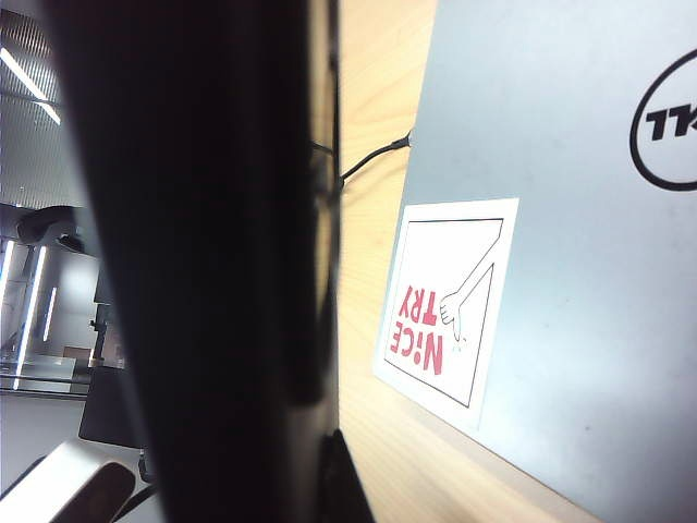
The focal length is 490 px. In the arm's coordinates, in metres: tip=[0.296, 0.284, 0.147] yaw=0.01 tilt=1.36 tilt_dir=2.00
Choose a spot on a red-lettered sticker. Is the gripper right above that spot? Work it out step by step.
Red-lettered sticker: pixel (447, 311)
Where the gripper would land: (638, 490)
Offset right in the picture: about -0.067 m
Offset up in the picture: about 0.080 m
Picture right, in the arm's axes = (cos(yaw), sin(yaw)) = (cos(0.01), sin(0.01)) = (1.000, 0.010)
Picture up, in the arm's axes = (-sin(yaw), cos(yaw)) = (-0.010, 1.000)
Move = offset right * picture right + offset up * picture up = -0.067 * (1.000, 0.010) + 0.080 * (-0.010, 1.000) = (-0.068, 0.079) m
Target = tip + move = (0.296, 0.284) + (-0.068, 0.079) = (0.228, 0.363) m
Length of the move = sqrt((-0.068)^2 + 0.079^2) = 0.104 m
Lined up (within 0.02 m)? 0.104 >= 0.02, so no
